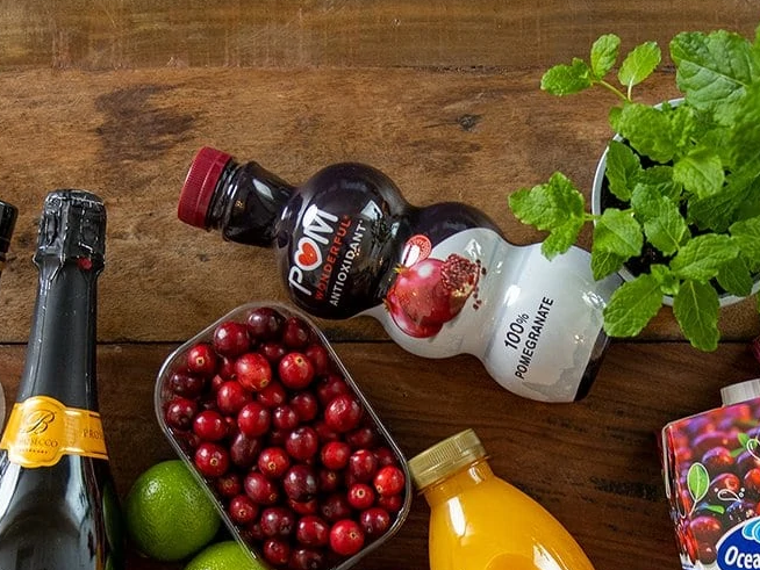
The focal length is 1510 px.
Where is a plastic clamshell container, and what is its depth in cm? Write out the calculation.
Location: (208, 488)
Edges: (206, 329), (359, 561)
Span in pixels = sqrt((359 - 206)^2 + (561 - 329)^2) = 278 px
Physical span: about 14.0 cm
Distance = focal length * physical span / span in pixels = 1510 * 14.0 / 278 = 76.0 cm
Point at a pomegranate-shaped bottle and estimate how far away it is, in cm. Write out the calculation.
Location: (413, 269)
Edges: (186, 178), (601, 348)
Span in pixels = sqrt((601 - 186)^2 + (348 - 178)^2) = 448 px
Physical span: about 21.8 cm
Distance = focal length * physical span / span in pixels = 1510 * 21.8 / 448 = 73.5 cm
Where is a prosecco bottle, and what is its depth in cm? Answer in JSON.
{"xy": [44, 569], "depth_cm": 72.6}
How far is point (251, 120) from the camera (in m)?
0.80
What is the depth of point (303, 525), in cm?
74.7
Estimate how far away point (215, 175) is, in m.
0.73
